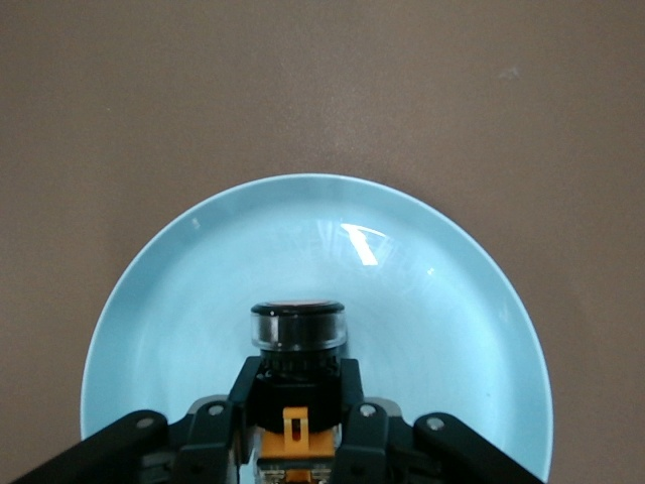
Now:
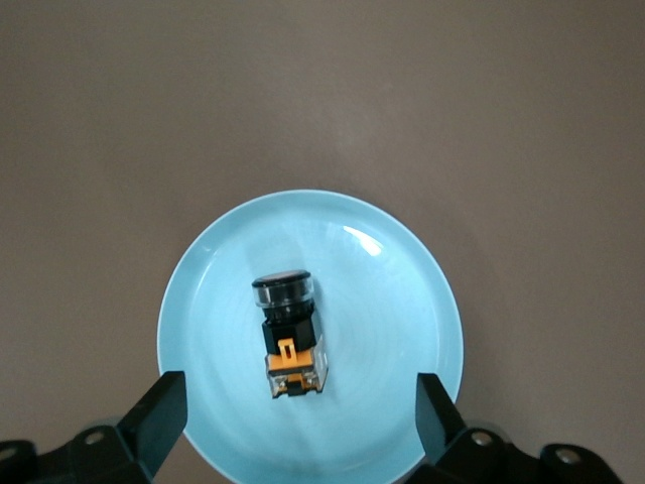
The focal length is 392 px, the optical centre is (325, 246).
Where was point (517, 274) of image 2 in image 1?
[630, 378]
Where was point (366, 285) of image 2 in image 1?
[416, 339]
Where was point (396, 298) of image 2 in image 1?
[454, 369]
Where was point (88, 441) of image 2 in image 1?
on the gripper
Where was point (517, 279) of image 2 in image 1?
[629, 385]
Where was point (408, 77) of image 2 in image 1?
[542, 66]
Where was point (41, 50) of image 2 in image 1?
out of view
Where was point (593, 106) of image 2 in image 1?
out of view
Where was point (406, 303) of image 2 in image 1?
[468, 378]
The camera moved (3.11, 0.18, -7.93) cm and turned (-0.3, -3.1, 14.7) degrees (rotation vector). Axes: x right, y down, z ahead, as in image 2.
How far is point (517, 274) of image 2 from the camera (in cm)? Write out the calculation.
In image 1: (630, 378)
Lens distortion: small
With the camera's turn undone = (630, 378) rotated by (0.3, 3.1, -14.7) degrees = (690, 294)
Parallax in x = 690 - 517 = 173 px
Pixels from centre = 690 - 325 = 365 px
Depth = (focal length * move right - pixels from centre * move ahead) / parallax = (392 * 3.11 - 365 * (-7.93)) / 173 = (1219.12 - (-2894.45)) / 173 = 4113.57 / 173 = 23.8 cm
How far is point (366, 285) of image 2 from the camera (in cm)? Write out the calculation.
In image 1: (416, 339)
Lens distortion: small
With the camera's turn undone = (416, 339) rotated by (0.3, 3.1, -14.7) degrees = (459, 309)
Parallax in x = 459 - 366 = 93 px
Pixels from centre = 459 - 325 = 134 px
Depth = (focal length * move right - pixels from centre * move ahead) / parallax = (392 * 3.11 - 134 * (-7.93)) / 93 = (1219.12 - (-1062.62)) / 93 = 2281.74 / 93 = 24.5 cm
